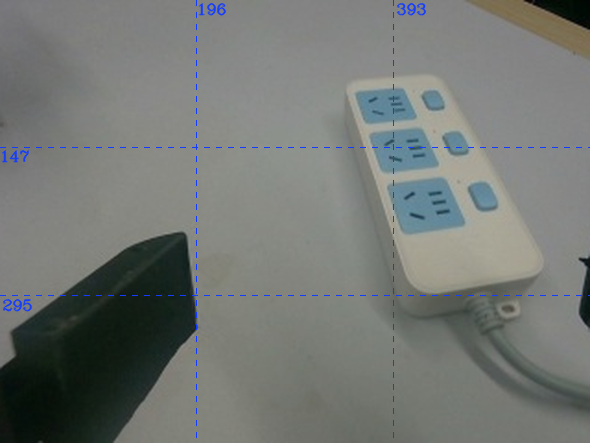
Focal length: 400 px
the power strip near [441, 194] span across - 0.073 meters
